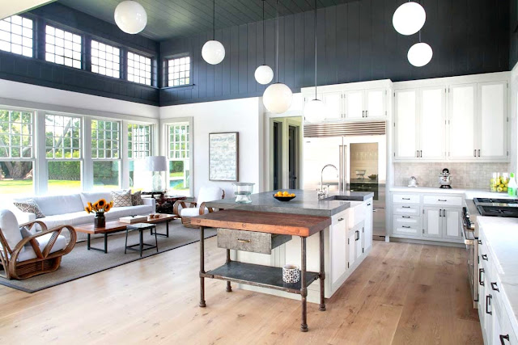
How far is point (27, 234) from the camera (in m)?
4.312
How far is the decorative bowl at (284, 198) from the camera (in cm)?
400.4
